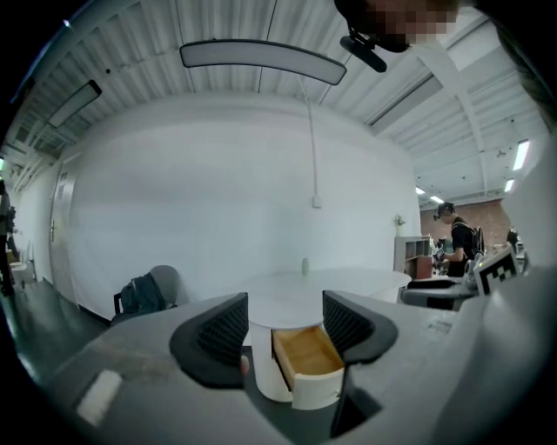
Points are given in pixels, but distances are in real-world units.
The distance from the spot at column 387, row 169 to the spot at column 349, row 157 is 68.4 centimeters.
The spot at column 161, row 247 lies at roughly 73.9 centimeters from the camera.
The distance between the camera and the spot at column 306, row 226 comes out to 101.5 centimeters.
Looking through the camera, the spot at column 387, row 169 is about 136.0 centimeters away.
In terms of distance to the camera, between the spot at column 182, row 122 and the spot at column 349, row 157 the larger belongs to the spot at column 349, row 157.
The spot at column 340, row 187 lies at roughly 112.7 centimeters from the camera.
